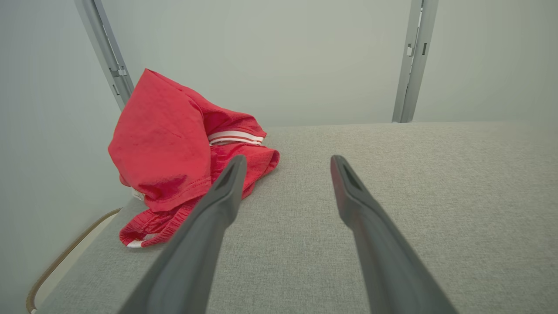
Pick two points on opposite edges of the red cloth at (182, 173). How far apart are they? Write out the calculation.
Actual size ≈ 19.9 cm
Endpoints: (151, 244), (214, 105)
Size in pixels = √((214 - 151)² + (244 - 105)²) = 153 px
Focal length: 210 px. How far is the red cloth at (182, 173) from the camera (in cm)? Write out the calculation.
Distance = focal length × actual size / size in pixels = 210 × 19.9 / 153 = 27.3 cm
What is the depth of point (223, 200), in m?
0.08
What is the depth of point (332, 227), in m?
0.24
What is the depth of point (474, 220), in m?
0.23
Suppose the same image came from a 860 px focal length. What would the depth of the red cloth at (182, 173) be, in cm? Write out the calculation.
Distance = focal length × actual size / size in pixels = 860 × 19.9 / 153 = 111.9 cm
